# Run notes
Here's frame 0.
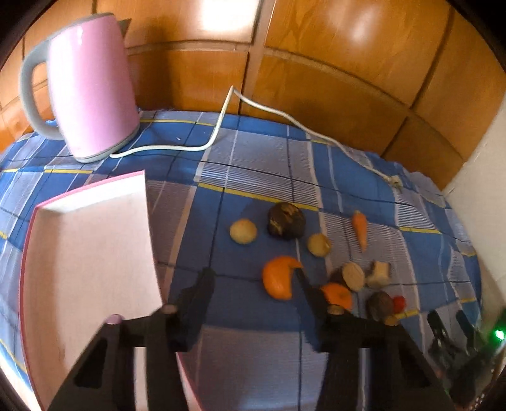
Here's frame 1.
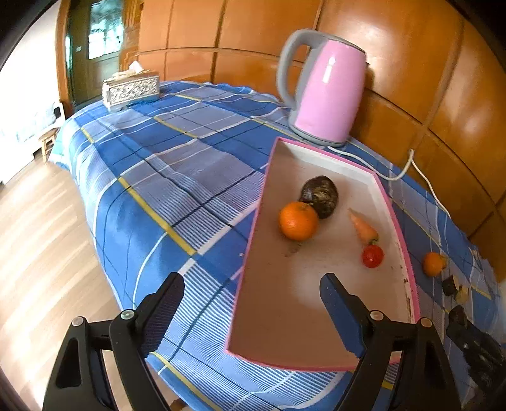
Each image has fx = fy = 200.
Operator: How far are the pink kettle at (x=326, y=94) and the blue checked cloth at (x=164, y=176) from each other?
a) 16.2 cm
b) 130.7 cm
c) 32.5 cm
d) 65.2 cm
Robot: c)
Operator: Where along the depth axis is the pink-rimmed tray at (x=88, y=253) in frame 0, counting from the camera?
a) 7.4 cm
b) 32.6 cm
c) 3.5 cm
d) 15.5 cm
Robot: d)
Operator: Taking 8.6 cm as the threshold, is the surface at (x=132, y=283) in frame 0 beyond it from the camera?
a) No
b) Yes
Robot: b)
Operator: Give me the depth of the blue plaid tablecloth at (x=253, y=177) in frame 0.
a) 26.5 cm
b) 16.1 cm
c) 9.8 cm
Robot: a)
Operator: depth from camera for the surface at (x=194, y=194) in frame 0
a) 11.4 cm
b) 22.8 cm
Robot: b)
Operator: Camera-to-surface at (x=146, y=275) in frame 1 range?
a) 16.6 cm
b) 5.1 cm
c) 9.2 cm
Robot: a)
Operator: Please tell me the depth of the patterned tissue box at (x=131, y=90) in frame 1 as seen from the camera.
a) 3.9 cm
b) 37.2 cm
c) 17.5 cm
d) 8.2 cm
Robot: b)
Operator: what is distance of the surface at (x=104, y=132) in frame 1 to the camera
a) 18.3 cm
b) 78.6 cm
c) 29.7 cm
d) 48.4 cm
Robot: c)
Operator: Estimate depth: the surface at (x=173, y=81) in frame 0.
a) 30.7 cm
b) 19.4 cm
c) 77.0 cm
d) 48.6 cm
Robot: a)
